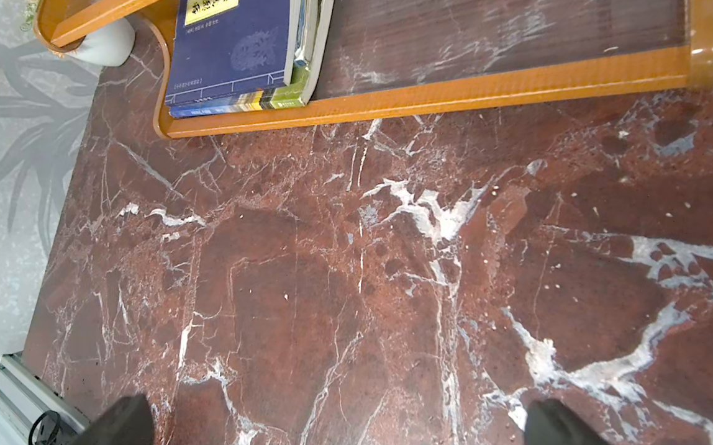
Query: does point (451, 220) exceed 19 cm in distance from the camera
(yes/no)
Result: Yes.
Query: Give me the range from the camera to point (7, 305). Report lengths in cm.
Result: Roughly 67.1 cm.
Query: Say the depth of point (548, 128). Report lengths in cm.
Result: Roughly 26.8 cm.
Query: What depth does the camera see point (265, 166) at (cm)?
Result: Roughly 40.8 cm.
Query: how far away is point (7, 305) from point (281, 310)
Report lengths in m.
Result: Roughly 0.594 m.
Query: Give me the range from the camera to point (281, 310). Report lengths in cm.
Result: Roughly 36.5 cm.
